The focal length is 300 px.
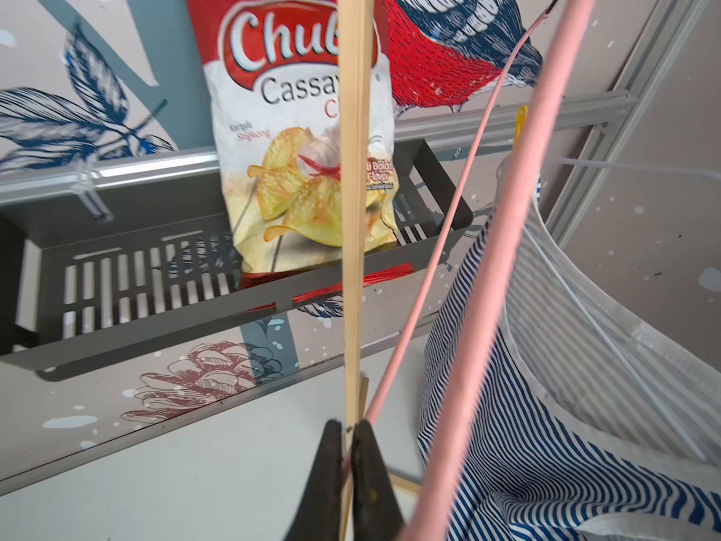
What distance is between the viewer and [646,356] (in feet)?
0.690

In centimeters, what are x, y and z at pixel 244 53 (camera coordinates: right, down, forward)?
(-9.3, -16.2, 23.3)

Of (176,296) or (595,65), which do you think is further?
(595,65)

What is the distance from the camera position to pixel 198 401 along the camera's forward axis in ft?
1.788

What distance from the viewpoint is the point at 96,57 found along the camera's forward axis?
9.60 inches

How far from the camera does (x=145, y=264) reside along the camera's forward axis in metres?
0.275

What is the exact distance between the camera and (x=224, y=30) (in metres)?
0.227

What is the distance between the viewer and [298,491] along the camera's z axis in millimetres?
455

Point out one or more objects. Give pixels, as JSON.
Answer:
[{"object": "bare pink wire hanger", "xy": [495, 253]}]

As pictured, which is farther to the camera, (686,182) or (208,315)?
(686,182)

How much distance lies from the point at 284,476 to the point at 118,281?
36.8cm

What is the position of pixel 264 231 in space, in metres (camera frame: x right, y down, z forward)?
(-0.086, -0.032, 0.264)

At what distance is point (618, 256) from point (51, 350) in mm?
799

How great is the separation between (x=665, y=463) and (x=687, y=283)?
475 millimetres

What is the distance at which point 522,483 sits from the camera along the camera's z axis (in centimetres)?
34.3

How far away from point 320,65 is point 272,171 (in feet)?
0.294

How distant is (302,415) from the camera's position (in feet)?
1.749

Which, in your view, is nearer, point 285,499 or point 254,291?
point 254,291
